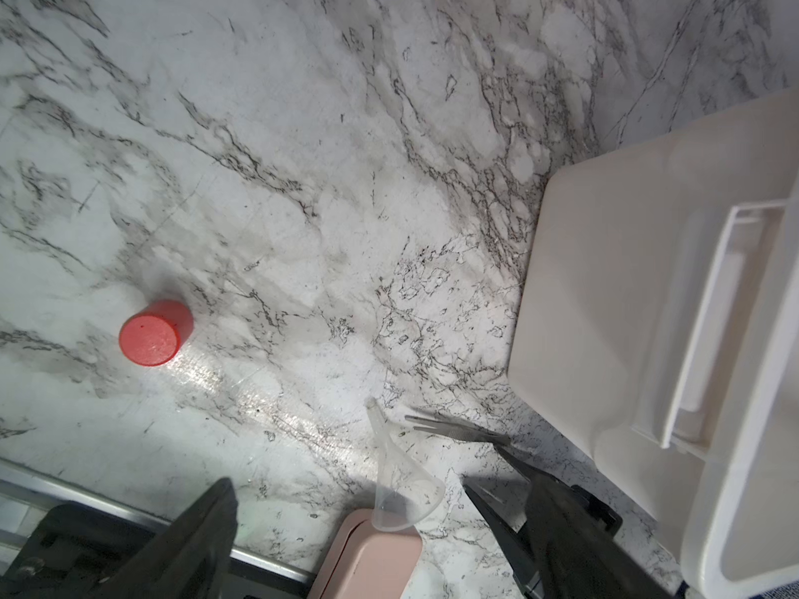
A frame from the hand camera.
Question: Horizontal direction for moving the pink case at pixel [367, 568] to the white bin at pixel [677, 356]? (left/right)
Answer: right

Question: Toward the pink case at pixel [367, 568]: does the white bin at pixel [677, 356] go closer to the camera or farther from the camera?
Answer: farther

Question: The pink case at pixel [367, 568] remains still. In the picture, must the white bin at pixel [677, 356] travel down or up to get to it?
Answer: down

